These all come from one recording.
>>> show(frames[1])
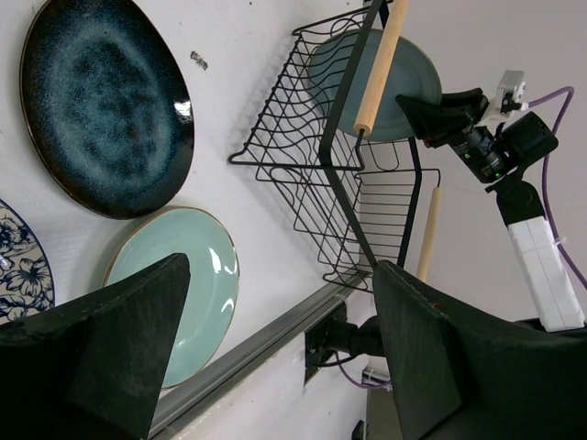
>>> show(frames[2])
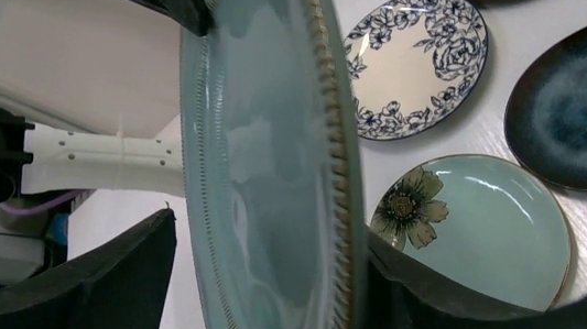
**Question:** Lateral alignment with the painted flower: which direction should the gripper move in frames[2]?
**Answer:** right

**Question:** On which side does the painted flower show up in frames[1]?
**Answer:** left

